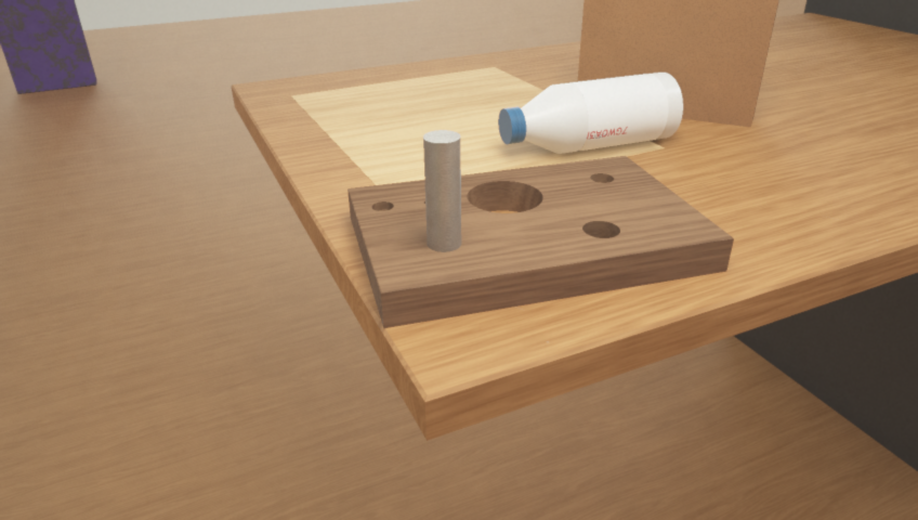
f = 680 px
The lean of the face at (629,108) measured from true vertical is 23 degrees.
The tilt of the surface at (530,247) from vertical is 90 degrees.
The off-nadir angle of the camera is 60 degrees.
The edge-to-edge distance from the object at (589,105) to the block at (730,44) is 4.0 cm.
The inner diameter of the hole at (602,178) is 1.7 cm.
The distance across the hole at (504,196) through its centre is 5.2 cm.
